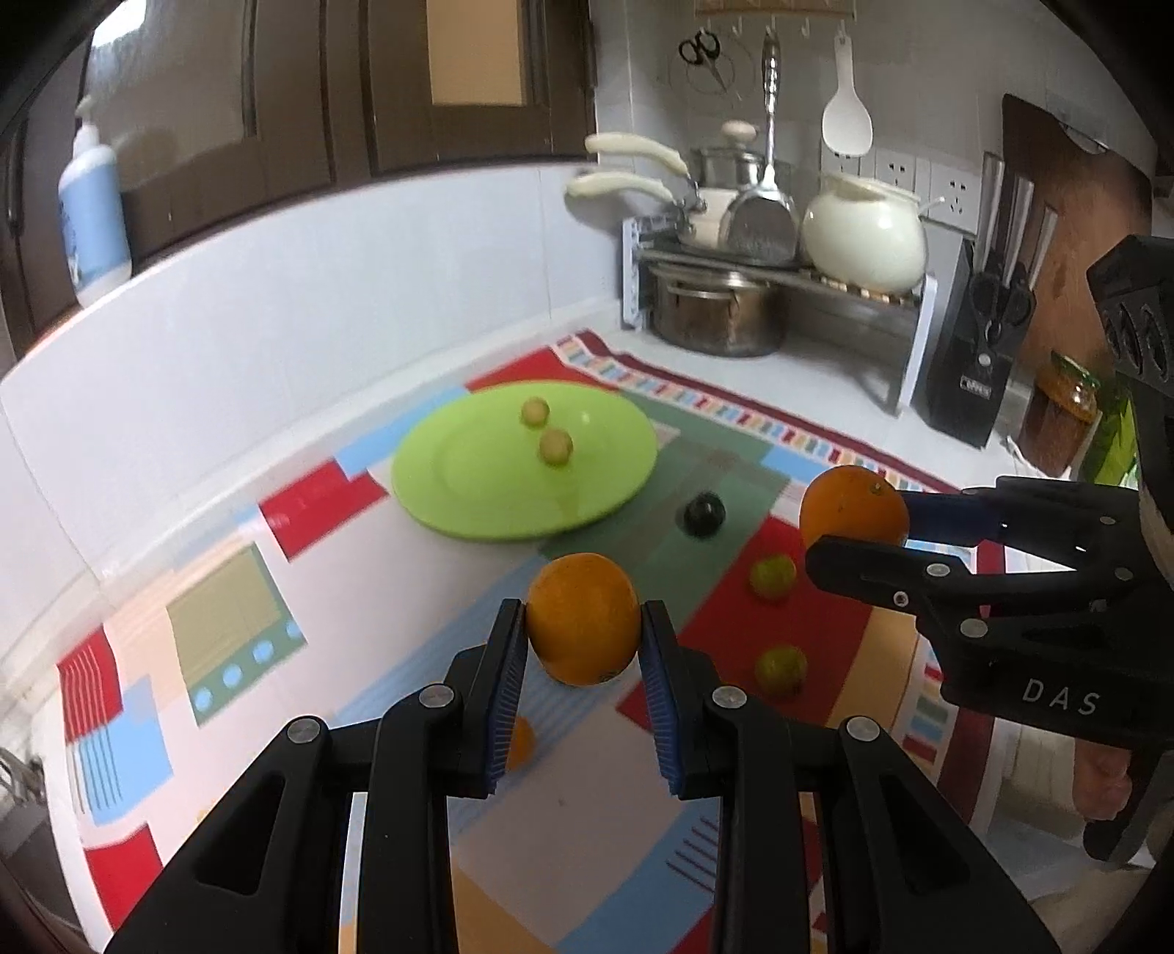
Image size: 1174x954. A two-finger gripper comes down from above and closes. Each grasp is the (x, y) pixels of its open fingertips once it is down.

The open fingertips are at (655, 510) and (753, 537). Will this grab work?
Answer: Yes

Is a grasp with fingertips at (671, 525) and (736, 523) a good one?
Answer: Yes

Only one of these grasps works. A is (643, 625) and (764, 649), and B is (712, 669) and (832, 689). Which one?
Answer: B

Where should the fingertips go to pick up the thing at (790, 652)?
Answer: [[737, 656], [813, 702]]

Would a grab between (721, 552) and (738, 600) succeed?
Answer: No

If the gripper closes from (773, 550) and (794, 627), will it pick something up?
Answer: Yes

